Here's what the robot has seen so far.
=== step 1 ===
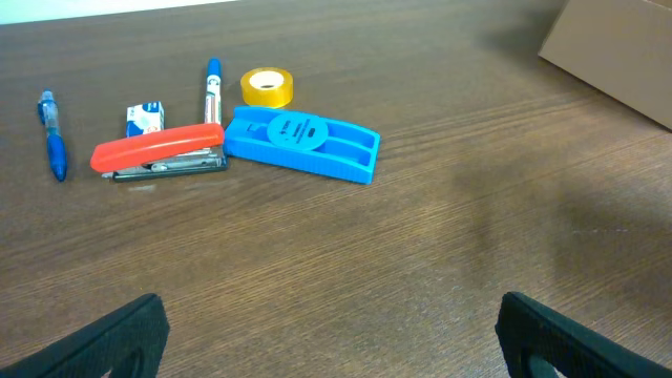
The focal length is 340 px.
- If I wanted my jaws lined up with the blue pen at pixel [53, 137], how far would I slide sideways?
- Around 25.2 cm to the left.
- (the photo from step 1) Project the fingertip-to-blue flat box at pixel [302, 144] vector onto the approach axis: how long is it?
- Approx. 20.7 cm.
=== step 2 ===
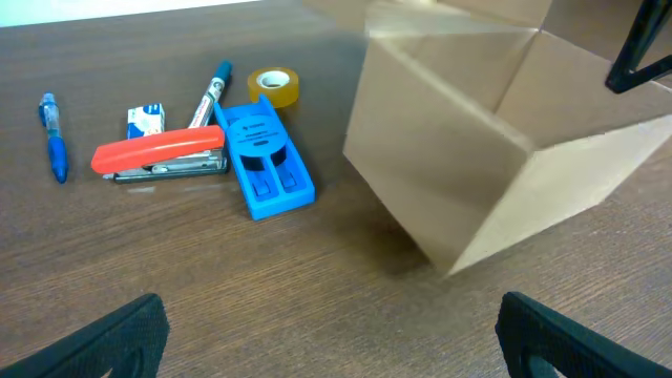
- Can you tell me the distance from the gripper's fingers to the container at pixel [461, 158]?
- Distance is 11.9 cm.
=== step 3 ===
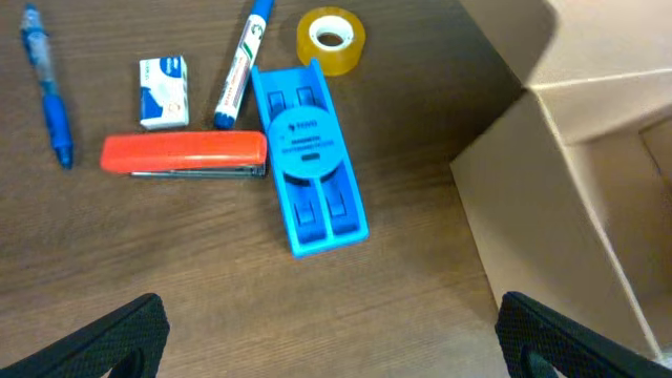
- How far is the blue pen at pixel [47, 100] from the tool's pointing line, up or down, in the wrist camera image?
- About 2.5 cm up.
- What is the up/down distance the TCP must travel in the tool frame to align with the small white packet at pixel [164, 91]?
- Offset is 2.9 cm up.
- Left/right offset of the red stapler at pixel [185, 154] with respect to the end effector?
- Looks like 9.3 cm to the left.
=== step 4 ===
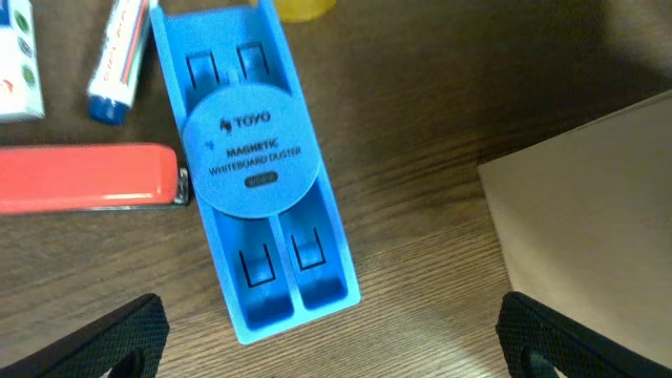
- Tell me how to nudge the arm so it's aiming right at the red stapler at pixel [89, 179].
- Adjust 8.0 cm to the left and 2.7 cm up.
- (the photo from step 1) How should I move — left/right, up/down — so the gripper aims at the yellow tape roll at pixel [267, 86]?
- It needs 7.3 cm to the left and 1.3 cm up.
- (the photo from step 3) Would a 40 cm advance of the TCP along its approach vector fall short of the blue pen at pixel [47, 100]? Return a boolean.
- false
